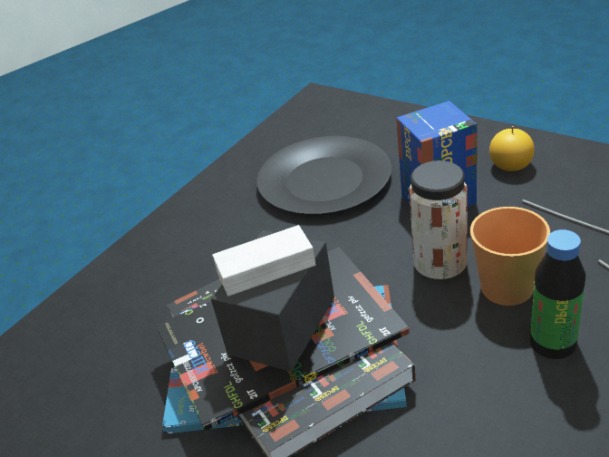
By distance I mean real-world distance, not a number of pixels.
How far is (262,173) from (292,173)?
4.4 centimetres

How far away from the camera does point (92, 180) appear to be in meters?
2.351

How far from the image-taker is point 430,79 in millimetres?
2573

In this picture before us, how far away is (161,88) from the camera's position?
9.150 feet

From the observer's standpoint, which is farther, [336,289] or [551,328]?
[336,289]

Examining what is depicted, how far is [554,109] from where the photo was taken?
2316mm

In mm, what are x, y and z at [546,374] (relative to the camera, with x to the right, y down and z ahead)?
(248, 149, 754)

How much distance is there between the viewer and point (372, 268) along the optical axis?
0.915 metres

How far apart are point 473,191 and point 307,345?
34.3cm

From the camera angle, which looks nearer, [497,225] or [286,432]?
[286,432]

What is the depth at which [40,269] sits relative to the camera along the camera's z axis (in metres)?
2.037

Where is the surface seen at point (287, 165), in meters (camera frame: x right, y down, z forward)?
(-0.025, -0.093, 1.105)

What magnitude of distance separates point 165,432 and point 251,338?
0.441ft

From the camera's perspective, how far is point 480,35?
278.3 centimetres

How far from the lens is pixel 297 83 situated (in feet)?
8.778

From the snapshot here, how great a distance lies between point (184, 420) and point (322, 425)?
14.6 centimetres

